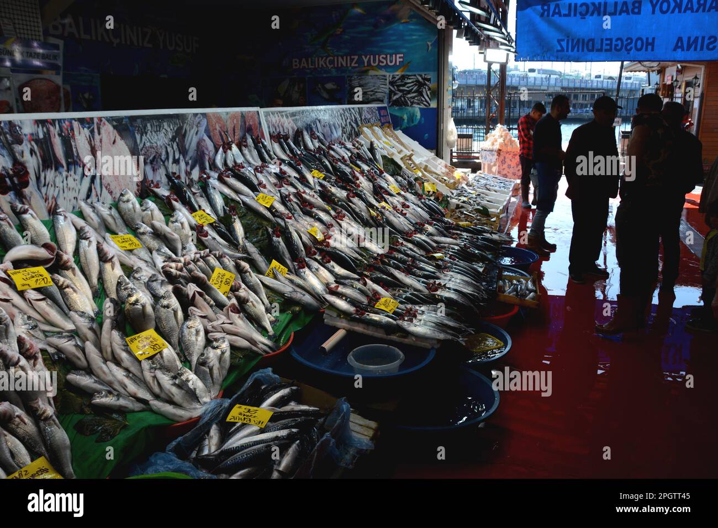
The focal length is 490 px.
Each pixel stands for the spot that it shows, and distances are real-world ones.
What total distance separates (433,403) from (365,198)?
2939 mm

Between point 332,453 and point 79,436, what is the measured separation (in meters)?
1.18

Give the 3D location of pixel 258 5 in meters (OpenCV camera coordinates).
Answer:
(-2.04, -5.26, 9.97)

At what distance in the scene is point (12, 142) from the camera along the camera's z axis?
3018 millimetres

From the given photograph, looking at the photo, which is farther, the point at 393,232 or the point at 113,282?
the point at 393,232

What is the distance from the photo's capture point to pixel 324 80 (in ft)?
34.2

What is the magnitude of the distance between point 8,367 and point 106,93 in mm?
7862

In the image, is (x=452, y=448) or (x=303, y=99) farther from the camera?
(x=303, y=99)

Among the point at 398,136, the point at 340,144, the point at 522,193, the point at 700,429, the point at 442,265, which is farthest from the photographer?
the point at 522,193

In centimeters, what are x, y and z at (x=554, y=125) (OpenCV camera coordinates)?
(287, -204, 718)

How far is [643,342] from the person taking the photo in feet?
16.1

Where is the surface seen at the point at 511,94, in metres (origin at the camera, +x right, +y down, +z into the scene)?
(5.98, -6.66, 19.17)

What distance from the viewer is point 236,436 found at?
2.40 m

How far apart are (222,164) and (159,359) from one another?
104 inches

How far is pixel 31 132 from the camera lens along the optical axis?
10.3 ft

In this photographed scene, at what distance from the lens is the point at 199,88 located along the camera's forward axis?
36.2 feet

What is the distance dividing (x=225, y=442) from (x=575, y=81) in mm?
79220

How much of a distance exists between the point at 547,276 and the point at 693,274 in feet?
6.89

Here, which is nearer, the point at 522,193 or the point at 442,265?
the point at 442,265

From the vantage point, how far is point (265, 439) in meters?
2.36

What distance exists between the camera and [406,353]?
3553 millimetres

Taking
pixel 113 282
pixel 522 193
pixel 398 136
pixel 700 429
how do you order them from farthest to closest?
1. pixel 522 193
2. pixel 398 136
3. pixel 700 429
4. pixel 113 282

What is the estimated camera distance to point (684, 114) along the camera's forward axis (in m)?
7.24
